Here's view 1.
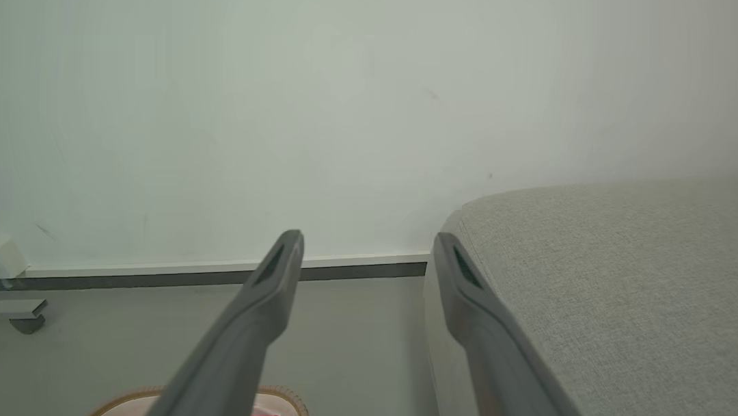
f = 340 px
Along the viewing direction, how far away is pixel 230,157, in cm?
around 67.8 cm

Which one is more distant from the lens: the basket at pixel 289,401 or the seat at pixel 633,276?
the basket

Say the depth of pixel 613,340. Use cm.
around 22.2 cm

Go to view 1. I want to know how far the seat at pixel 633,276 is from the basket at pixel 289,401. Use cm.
around 39.7 cm

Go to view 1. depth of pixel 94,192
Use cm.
around 71.9 cm

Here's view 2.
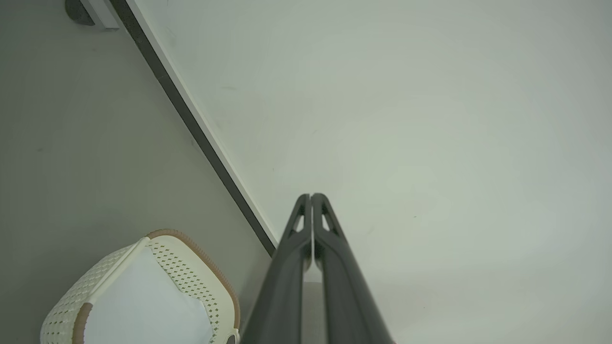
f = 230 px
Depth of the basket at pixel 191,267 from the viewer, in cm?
around 48.9 cm

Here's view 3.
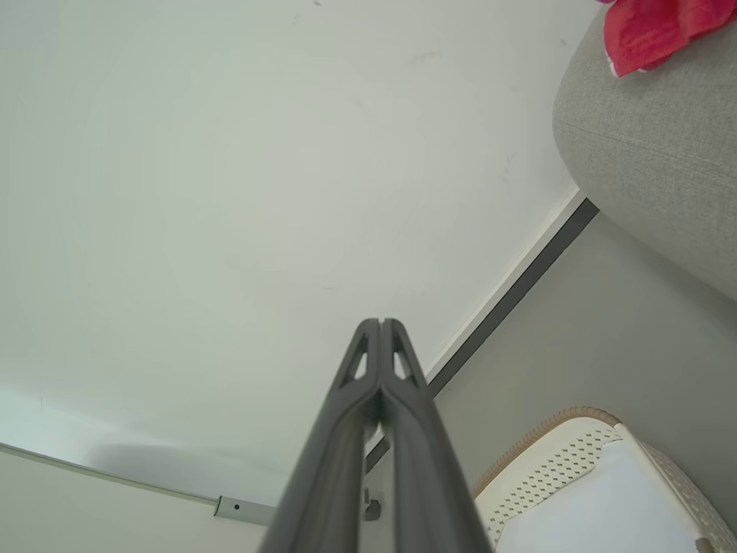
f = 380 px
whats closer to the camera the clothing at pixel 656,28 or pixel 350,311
the clothing at pixel 656,28

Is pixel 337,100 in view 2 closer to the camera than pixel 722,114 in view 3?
no

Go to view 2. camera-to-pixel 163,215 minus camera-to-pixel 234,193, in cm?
around -26.5 cm

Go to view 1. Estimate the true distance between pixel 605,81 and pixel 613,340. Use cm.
around 55.1 cm

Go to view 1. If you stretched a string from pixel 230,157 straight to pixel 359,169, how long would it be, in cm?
around 26.1 cm

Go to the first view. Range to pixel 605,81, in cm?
around 59.0 cm

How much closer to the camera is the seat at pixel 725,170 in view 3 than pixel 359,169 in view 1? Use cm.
48.7 cm

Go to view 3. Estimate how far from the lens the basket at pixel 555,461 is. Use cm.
around 46.1 cm

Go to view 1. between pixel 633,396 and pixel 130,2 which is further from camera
pixel 130,2

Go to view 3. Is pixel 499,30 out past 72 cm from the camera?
no

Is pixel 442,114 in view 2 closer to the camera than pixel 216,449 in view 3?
yes

